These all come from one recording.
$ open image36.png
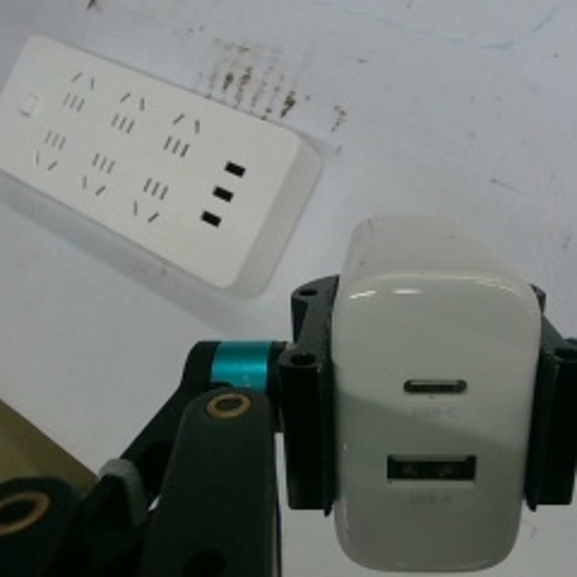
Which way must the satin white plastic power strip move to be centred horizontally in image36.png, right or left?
right
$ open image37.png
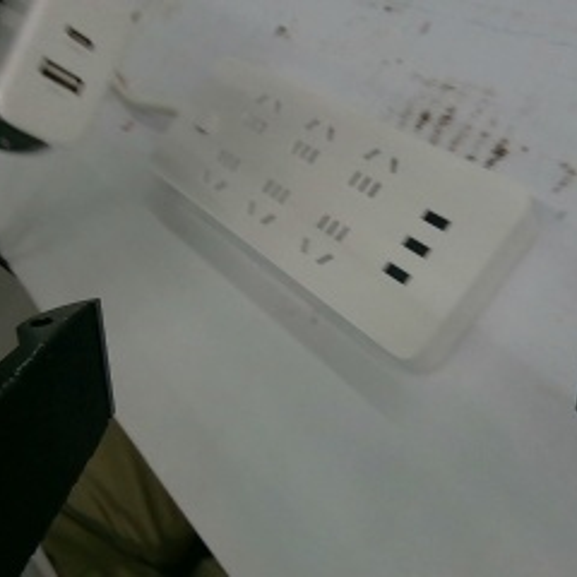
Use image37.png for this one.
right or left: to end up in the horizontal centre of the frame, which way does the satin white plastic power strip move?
left
